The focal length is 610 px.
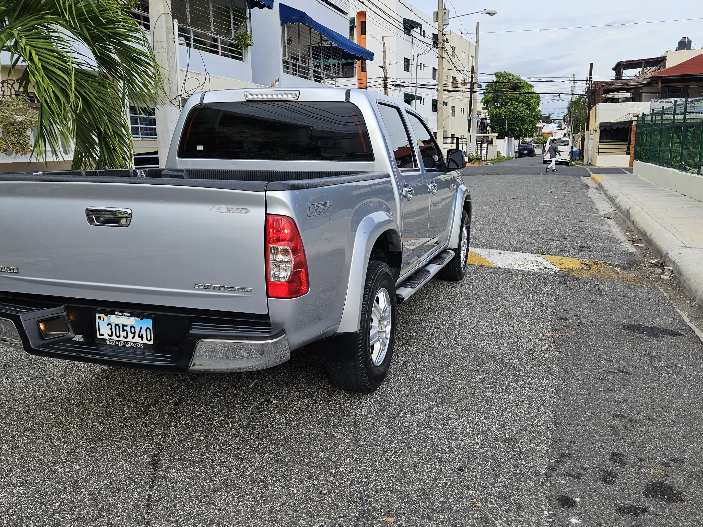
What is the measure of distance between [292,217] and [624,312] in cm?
406

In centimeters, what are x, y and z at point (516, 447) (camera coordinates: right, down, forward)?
(84, 94, 308)

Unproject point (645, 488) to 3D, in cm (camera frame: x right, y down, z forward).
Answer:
(133, 101, 271)

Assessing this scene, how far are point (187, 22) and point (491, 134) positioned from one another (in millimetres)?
63610

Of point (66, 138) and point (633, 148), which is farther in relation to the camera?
point (633, 148)

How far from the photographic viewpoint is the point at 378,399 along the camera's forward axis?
3691 millimetres

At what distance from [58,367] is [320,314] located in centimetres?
230

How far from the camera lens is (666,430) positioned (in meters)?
3.25

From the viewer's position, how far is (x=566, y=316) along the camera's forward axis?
5410 millimetres

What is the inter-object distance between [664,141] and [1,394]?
61.9 ft

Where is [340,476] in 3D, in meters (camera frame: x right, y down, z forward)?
(-0.05, 0.99, 2.85)

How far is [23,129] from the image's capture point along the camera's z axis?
229 inches

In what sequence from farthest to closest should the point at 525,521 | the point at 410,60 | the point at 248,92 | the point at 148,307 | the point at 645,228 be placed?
the point at 410,60 → the point at 645,228 → the point at 248,92 → the point at 148,307 → the point at 525,521

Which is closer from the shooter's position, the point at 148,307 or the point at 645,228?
the point at 148,307

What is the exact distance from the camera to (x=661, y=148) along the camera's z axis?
18629 millimetres

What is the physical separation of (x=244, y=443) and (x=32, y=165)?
5.62 metres

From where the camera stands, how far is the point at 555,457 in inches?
117

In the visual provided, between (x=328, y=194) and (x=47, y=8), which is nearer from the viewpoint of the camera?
(x=328, y=194)

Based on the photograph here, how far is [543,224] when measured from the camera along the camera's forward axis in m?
11.1

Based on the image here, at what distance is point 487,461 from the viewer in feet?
9.70

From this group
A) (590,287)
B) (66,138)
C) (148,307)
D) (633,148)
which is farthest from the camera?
(633,148)

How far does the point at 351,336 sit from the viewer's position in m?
3.34

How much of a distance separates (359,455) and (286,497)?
48 cm
